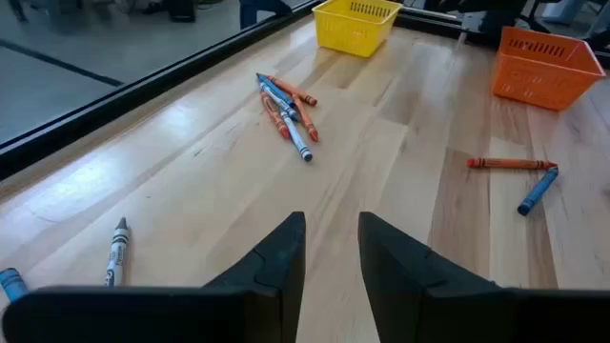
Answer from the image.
Which side of the blue crayon at (535, 195) do I put my fingers on to slide it closer to the gripper, left or right, in the camera view? Answer: right
If the camera rolled a full turn around its lens axis, which side of the image would the red-orange crayon at (479, 162) be on, left or right? Answer: right
